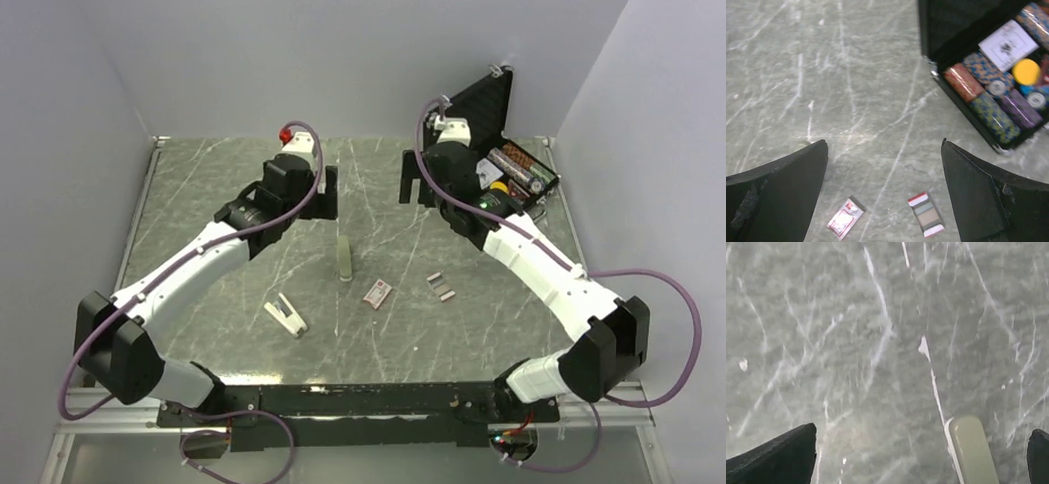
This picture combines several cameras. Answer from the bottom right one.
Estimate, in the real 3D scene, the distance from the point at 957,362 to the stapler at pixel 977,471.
about 115 mm
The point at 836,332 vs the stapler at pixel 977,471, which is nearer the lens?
the stapler at pixel 977,471
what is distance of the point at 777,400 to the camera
about 373 mm
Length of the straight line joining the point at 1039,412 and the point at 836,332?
about 223 mm
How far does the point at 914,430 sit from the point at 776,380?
about 142 mm
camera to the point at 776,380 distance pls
about 377 mm
